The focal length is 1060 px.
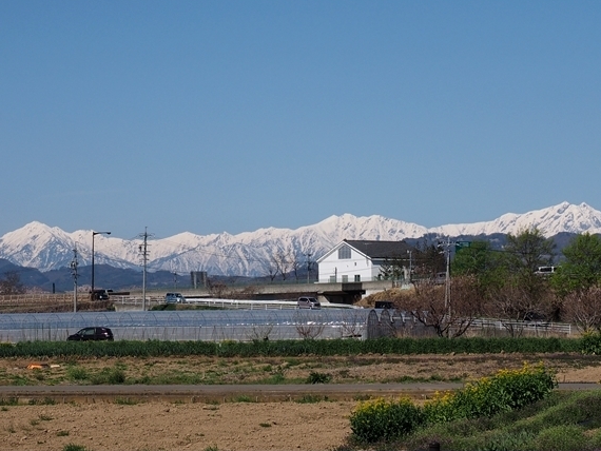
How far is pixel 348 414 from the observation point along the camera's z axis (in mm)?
27469

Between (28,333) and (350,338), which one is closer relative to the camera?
(350,338)

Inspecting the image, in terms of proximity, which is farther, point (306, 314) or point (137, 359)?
point (306, 314)

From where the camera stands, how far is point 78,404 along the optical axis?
32628mm

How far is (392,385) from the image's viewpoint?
34.8 m

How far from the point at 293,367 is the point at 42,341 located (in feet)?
78.5

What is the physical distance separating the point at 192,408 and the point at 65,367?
22866 millimetres

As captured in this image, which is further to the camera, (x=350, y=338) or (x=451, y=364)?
(x=350, y=338)

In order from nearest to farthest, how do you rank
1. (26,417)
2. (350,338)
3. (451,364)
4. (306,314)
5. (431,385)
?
(26,417)
(431,385)
(451,364)
(350,338)
(306,314)

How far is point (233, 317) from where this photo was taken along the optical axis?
2969 inches

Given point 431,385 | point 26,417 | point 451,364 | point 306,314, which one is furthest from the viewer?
point 306,314

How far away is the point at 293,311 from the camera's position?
77476 millimetres

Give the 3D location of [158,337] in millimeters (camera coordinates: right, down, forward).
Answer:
(-9757, 7767, 74740)

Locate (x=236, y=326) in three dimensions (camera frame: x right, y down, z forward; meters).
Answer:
(-4.27, 6.80, 72.50)

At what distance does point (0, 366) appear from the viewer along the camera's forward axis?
5393 cm

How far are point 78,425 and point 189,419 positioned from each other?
106 inches

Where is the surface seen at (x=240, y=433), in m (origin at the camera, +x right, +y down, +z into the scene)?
(-1.31, 4.64, 24.01)

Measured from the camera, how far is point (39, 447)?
23.0 m

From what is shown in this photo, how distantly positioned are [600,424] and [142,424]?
1106 centimetres

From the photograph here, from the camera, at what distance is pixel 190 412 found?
1152 inches

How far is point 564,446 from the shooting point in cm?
1788

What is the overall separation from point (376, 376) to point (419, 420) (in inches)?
726

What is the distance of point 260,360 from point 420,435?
3291 cm
